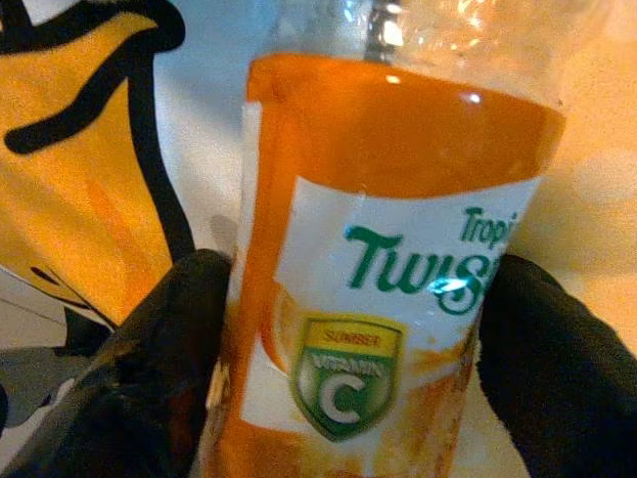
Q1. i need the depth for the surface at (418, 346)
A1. 0.069 meters

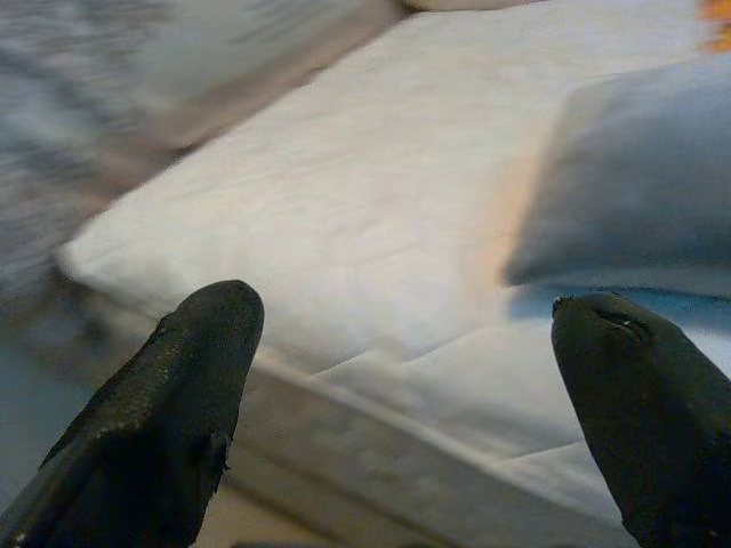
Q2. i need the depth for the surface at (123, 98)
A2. 0.785 meters

